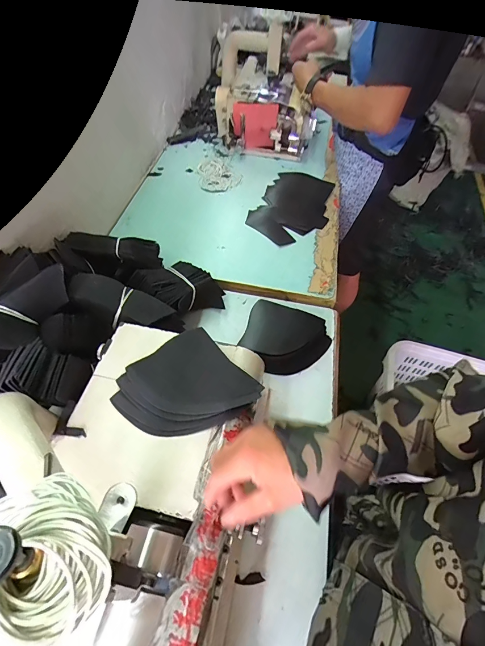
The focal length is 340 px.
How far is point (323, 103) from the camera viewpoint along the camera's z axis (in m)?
0.810

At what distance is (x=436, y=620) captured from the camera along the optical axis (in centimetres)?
21.6

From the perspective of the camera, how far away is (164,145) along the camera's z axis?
994 millimetres

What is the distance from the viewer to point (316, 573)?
0.441m

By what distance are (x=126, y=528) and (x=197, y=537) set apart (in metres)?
0.073

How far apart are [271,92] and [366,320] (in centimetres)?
107.4

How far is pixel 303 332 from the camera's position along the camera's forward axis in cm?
63.1

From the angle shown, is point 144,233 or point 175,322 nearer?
point 175,322

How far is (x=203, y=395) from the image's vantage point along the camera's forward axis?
0.420 meters

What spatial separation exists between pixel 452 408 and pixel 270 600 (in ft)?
1.099

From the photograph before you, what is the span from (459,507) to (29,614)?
27.2cm

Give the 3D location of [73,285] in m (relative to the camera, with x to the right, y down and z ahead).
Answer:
(-0.246, -0.054, 0.494)

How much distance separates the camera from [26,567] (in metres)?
0.169

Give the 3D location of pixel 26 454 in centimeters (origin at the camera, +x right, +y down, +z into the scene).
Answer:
(-17.5, 10.7, 27.6)

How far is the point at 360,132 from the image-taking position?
0.789 metres

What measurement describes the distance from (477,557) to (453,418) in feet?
0.411

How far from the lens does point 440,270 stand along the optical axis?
188.2 cm

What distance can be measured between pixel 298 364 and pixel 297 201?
464 mm

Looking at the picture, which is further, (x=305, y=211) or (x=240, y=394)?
(x=305, y=211)

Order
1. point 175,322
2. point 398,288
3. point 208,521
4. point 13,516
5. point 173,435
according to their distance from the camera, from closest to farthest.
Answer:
point 13,516 → point 208,521 → point 173,435 → point 175,322 → point 398,288

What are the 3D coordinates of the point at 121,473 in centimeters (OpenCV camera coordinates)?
(-13.5, 16.7, 37.7)

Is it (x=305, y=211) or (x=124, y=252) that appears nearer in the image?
(x=124, y=252)

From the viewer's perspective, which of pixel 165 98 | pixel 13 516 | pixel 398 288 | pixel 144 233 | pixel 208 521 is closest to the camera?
pixel 13 516
